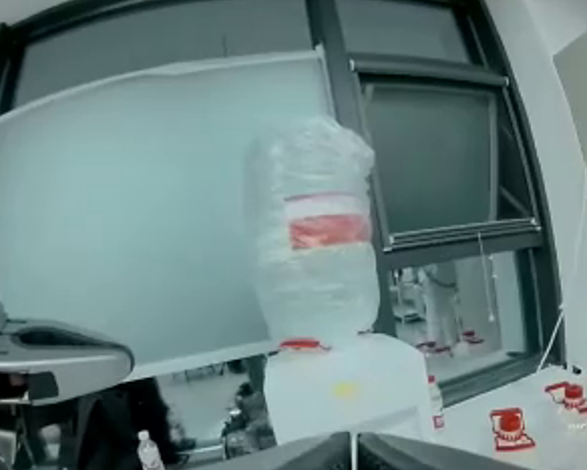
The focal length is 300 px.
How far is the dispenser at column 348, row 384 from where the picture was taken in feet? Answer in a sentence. From where the picture was taken, the dispenser at column 348, row 384 is about 1.6 ft away.
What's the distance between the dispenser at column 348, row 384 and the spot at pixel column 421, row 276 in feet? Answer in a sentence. The direct distance between the dispenser at column 348, row 384 and the spot at pixel column 421, row 276 works out to 3.6 ft.
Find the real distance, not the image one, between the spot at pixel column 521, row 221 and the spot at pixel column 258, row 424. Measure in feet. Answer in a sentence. The 3D distance between the spot at pixel column 521, row 221 and the spot at pixel column 258, row 424 comes to 4.8 ft.
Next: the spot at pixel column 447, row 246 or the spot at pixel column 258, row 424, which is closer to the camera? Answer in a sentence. Of the spot at pixel column 258, row 424 and the spot at pixel column 447, row 246, the one nearer the lens is the spot at pixel column 258, row 424.
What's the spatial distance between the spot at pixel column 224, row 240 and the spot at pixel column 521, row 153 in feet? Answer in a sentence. The distance separating the spot at pixel column 224, row 240 and the spot at pixel column 521, row 153 is roughly 4.9 ft.
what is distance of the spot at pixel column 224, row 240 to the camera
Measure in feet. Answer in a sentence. From the viewpoint of this photo, the spot at pixel column 224, row 240 is 4.0 ft away.
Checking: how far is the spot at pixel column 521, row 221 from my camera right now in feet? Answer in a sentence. The camera is separated from the spot at pixel column 521, row 221 by 4.0 ft.
